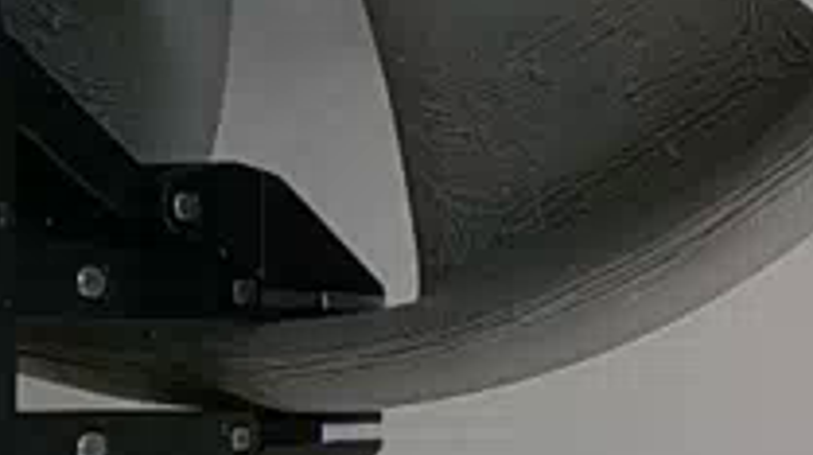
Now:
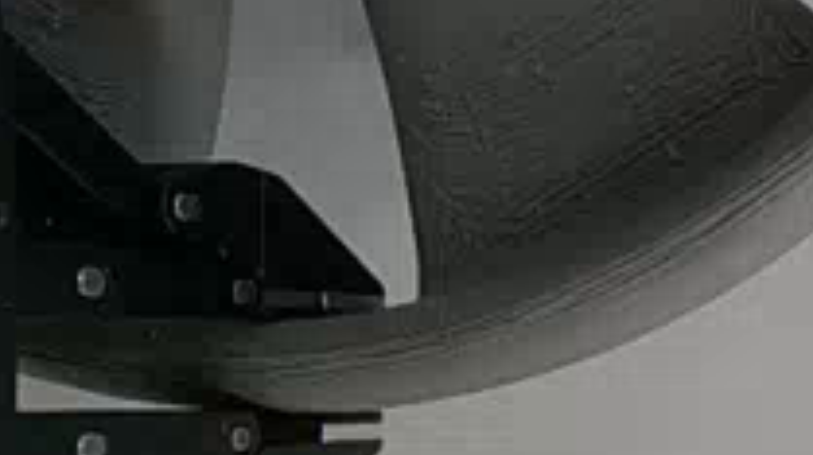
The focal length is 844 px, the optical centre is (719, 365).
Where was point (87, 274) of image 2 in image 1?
on the gripper
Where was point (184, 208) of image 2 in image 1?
on the gripper
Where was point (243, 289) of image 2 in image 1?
on the gripper
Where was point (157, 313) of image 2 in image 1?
on the gripper
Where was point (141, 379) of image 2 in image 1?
on the gripper
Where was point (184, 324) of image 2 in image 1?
on the gripper
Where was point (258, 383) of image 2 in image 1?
on the gripper
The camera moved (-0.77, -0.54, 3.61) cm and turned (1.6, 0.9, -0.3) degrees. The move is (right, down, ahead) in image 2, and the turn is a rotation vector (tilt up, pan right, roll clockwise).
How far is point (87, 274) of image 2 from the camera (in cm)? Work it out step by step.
Same point in image 1: it moves with the camera, so can't triangulate
Depth: about 10.1 cm
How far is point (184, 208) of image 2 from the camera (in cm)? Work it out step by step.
Same point in image 1: it moves with the camera, so can't triangulate
Depth: about 11.3 cm
